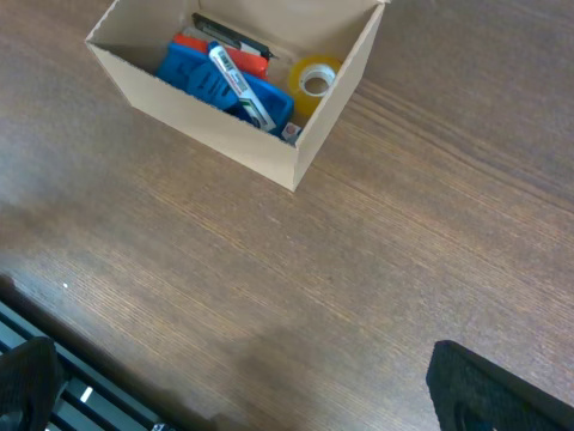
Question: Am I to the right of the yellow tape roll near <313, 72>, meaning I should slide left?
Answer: Nope.

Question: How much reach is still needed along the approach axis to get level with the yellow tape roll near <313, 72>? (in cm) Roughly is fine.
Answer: 33 cm.

